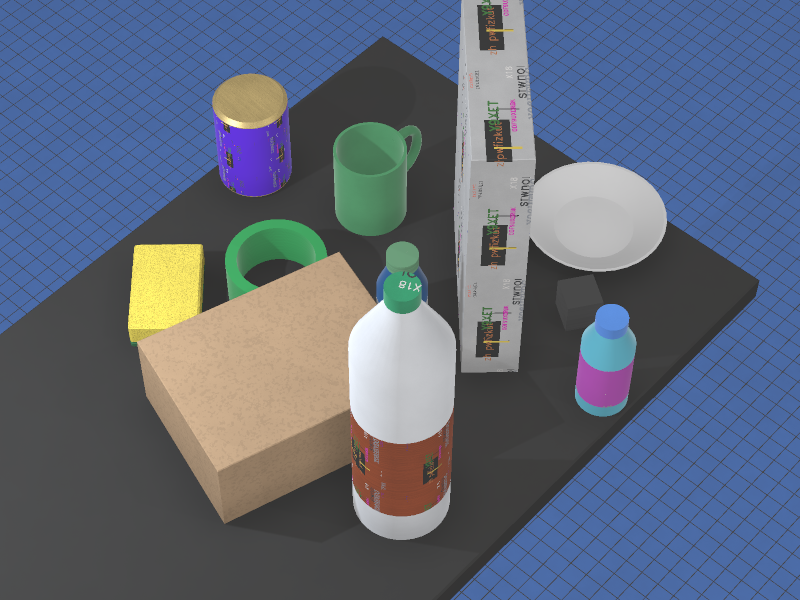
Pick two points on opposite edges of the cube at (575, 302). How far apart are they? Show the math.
Real size ~ 4.4 cm
Edges: (557, 306), (601, 298)
Apparent size = sqrt((601 - 557)**2 + (306 - 298)**2) = 45 px
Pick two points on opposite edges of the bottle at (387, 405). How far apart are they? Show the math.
Real size ~ 8.5 cm
Edges: (350, 405), (453, 405)
Apparent size = 453 - 350 = 103 px
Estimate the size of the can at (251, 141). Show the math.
Real size ~ 12.6 cm
Edges: (247, 74), (256, 196)
Apparent size = sqrt((256 - 247)**2 + (196 - 74)**2) = 122 px
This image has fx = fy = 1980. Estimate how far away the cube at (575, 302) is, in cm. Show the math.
Depth = focal length * real size / apparent size = 1980 * 4.4 / 45 = 193.6 cm
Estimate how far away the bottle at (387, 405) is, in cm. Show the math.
Depth = focal length * real size / apparent size = 1980 * 8.5 / 103 = 163.4 cm
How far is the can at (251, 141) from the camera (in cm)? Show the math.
Depth = focal length * real size / apparent size = 1980 * 12.6 / 122 = 204.5 cm
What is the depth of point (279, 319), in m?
1.81
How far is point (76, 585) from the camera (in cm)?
173.9
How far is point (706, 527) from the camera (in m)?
2.86
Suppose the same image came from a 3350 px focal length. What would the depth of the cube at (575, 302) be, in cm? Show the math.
Depth = focal length * real size / apparent size = 3350 * 4.4 / 45 = 327.6 cm
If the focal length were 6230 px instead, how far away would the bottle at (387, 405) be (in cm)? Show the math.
Depth = focal length * real size / apparent size = 6230 * 8.5 / 103 = 514.1 cm
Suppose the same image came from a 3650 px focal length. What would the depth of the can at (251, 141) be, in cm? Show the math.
Depth = focal length * real size / apparent size = 3650 * 12.6 / 122 = 377.0 cm
